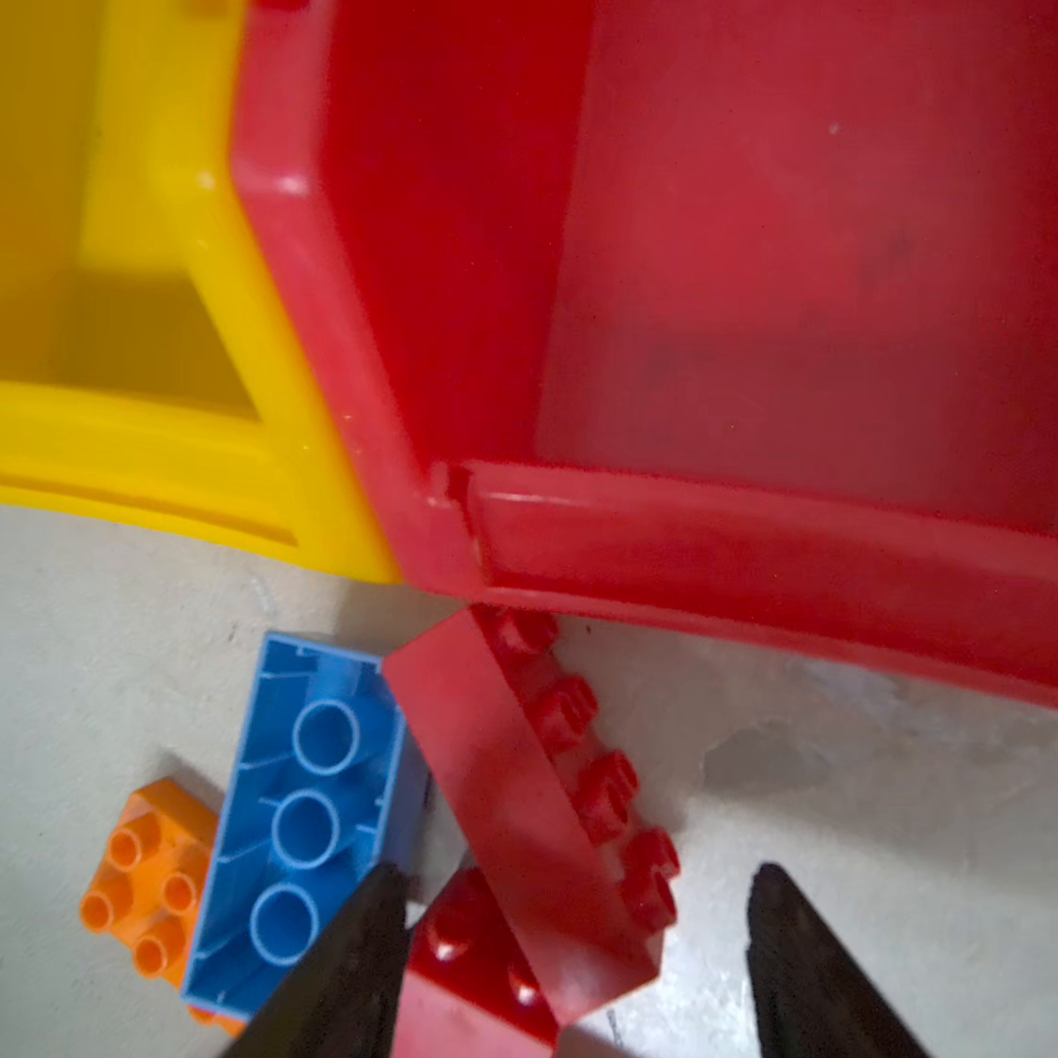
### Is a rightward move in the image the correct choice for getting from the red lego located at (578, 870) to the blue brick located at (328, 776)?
no

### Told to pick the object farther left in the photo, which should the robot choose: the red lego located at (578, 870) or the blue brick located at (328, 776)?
the blue brick

